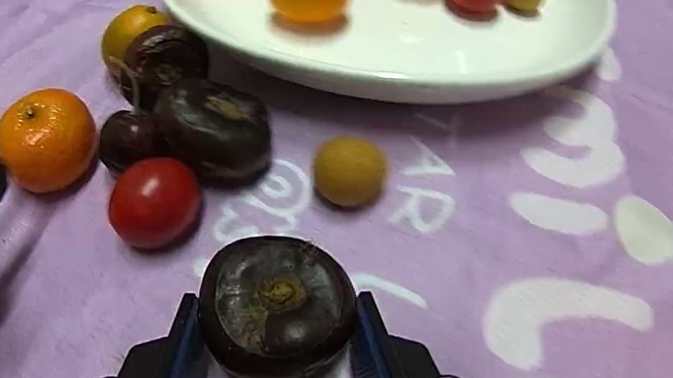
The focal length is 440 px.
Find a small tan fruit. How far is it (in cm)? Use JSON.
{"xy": [349, 171], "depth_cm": 14.4}
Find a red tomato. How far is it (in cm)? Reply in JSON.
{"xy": [153, 201], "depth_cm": 13.9}
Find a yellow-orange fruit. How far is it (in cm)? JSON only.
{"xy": [128, 30], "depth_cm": 18.8}
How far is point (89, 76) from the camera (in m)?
0.21
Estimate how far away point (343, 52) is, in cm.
19.7
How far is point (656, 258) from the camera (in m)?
0.12
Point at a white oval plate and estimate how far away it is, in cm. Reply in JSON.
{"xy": [561, 40], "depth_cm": 18.0}
